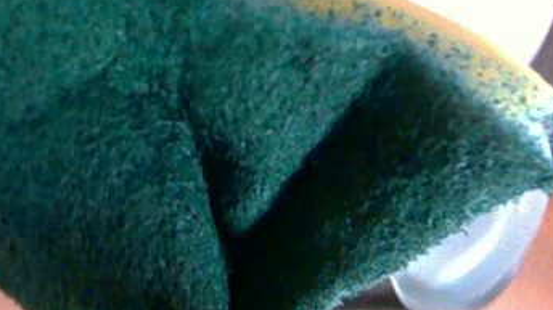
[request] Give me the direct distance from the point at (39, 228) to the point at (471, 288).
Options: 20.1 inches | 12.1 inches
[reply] 20.1 inches
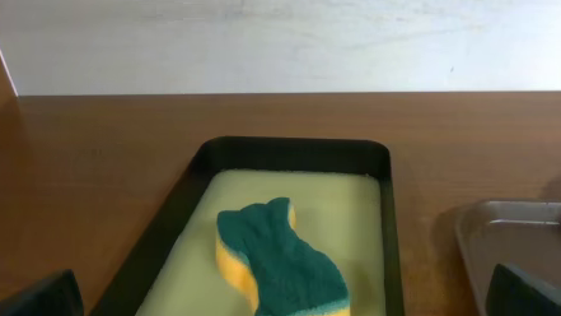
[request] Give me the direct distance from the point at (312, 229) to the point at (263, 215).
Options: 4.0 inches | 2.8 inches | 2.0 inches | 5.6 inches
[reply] 2.0 inches
